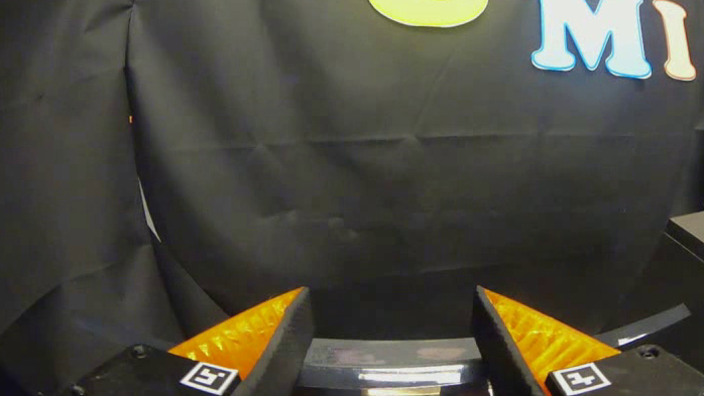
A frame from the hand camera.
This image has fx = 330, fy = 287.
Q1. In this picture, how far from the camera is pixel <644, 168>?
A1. Roughly 635 mm.

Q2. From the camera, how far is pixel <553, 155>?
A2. Roughly 640 mm.

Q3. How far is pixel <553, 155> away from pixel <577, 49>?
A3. Roughly 301 mm.

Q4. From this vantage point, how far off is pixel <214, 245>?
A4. Roughly 669 mm.

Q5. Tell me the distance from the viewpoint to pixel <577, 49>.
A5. Roughly 553 mm.

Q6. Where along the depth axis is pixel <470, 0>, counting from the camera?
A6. Roughly 542 mm.

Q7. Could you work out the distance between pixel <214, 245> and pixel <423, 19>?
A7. Roughly 694 mm.

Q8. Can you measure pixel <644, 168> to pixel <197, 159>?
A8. Roughly 1095 mm.

